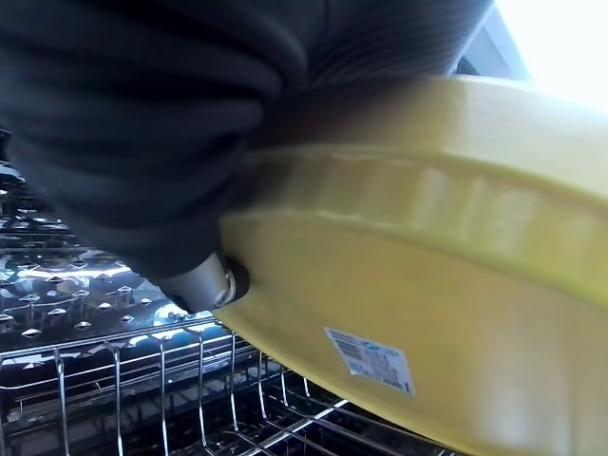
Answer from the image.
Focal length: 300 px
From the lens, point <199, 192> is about 2.4 inches away.
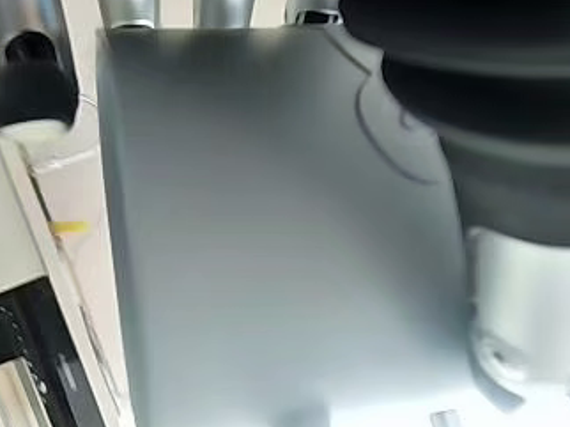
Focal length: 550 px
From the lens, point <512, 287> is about 3.0 inches away.
